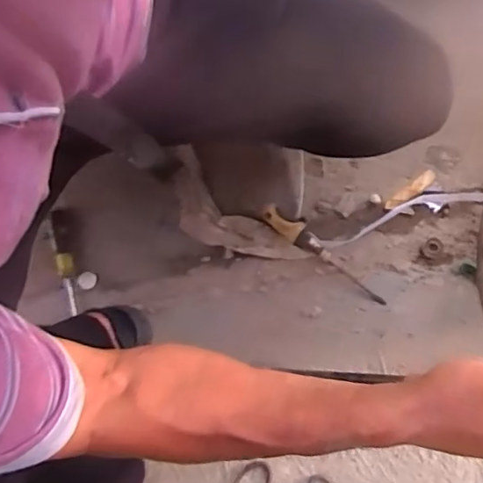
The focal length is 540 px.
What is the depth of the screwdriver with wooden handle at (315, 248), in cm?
77.2
